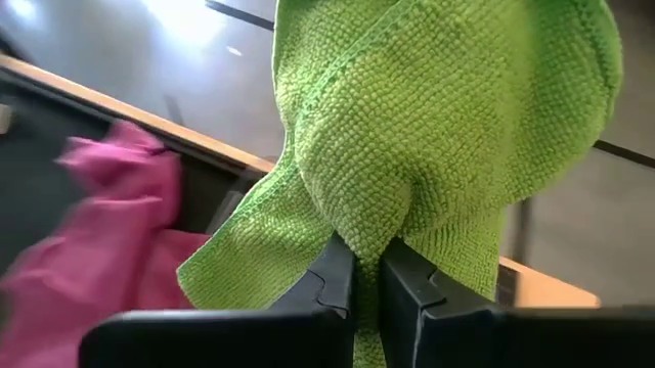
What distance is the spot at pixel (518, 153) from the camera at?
around 10.8 cm
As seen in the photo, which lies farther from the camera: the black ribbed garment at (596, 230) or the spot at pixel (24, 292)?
no black ribbed garment in this image
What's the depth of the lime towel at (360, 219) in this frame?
around 9.1 cm
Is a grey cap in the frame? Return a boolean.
false
